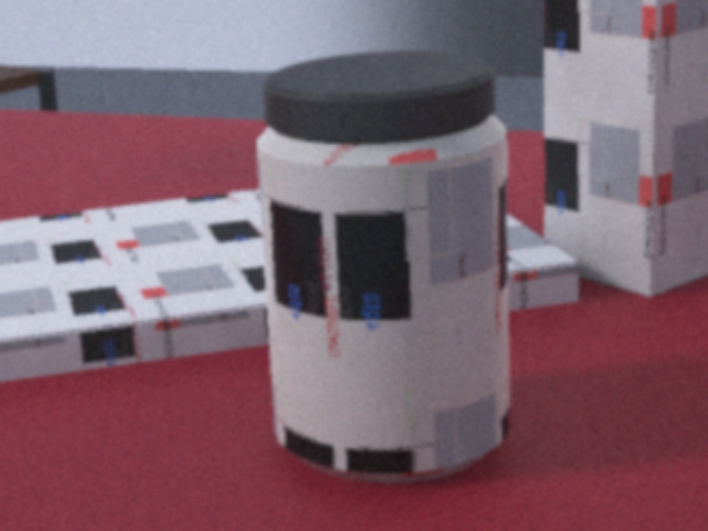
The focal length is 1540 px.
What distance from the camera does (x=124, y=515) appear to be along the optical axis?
0.465 metres

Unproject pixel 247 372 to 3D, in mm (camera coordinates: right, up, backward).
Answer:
(-40, -40, -574)

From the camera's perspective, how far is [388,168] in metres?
0.444

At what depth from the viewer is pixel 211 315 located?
59.2 centimetres

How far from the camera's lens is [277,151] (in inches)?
18.15

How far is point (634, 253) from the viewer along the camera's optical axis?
25.03 inches

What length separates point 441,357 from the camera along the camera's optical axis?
0.465 metres

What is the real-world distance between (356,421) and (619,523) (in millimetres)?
82

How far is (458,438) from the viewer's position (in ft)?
1.562

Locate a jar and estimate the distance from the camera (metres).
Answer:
[385, 262], 0.453 metres

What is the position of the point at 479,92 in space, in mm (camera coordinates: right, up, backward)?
(36, 50, -456)

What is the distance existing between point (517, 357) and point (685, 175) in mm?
114

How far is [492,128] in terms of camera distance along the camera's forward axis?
1.534 feet
